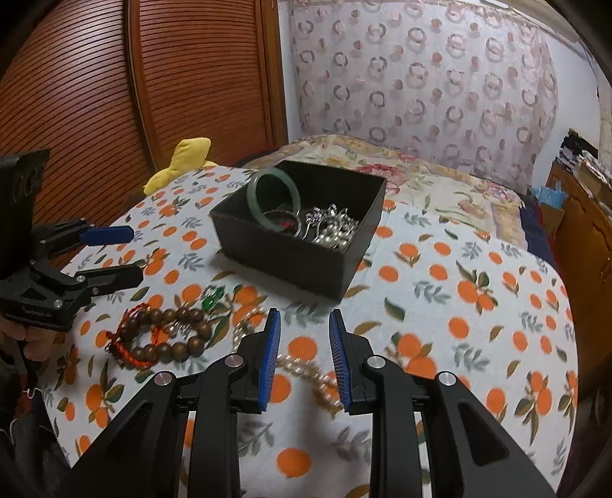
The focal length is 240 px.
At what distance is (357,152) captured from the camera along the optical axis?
3.904 feet

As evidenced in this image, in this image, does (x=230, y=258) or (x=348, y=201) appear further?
(x=348, y=201)

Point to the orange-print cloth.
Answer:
(478, 307)

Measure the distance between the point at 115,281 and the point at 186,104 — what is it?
3.055 feet

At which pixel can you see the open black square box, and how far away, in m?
(302,245), 0.162 m

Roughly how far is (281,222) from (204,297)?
0.114 metres

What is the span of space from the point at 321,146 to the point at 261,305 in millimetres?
1175

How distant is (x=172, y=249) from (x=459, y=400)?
0.292m

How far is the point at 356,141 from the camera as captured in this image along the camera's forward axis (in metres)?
1.258

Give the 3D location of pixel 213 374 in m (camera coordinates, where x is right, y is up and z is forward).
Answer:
(-0.030, -0.038, 0.067)

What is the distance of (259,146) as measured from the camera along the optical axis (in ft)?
3.933

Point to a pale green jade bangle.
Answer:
(274, 197)

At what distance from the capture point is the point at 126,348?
155 millimetres

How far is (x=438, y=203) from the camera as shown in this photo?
2.674 feet

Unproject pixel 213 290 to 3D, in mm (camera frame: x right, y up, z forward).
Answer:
(-84, -29, 204)

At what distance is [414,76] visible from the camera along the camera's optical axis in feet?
4.161

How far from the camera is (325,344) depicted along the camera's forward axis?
16.3 centimetres

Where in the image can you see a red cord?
(141,363)

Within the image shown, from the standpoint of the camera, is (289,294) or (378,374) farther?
(289,294)

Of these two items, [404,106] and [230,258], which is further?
[404,106]

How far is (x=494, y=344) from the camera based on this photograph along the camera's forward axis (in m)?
0.140
